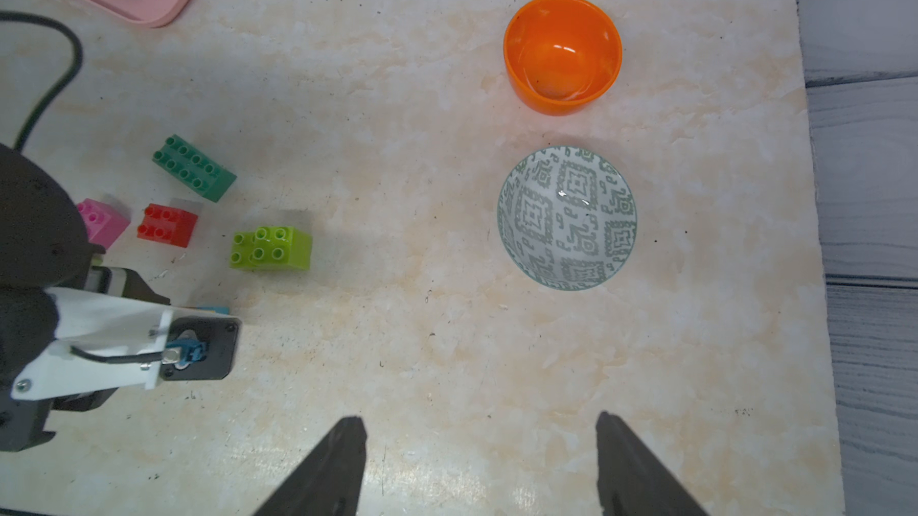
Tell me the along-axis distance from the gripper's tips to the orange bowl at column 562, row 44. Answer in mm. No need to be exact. approx. 328 mm
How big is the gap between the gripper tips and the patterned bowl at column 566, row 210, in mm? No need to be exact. approx. 251 mm
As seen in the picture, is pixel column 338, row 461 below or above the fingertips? below
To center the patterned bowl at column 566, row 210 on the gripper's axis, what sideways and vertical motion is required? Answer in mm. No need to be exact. right by 76 mm, down by 44 mm
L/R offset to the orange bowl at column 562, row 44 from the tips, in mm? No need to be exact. right by 77 mm
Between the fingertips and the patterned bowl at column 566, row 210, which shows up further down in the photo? the fingertips
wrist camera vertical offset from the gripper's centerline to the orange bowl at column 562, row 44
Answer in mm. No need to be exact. up by 87 mm
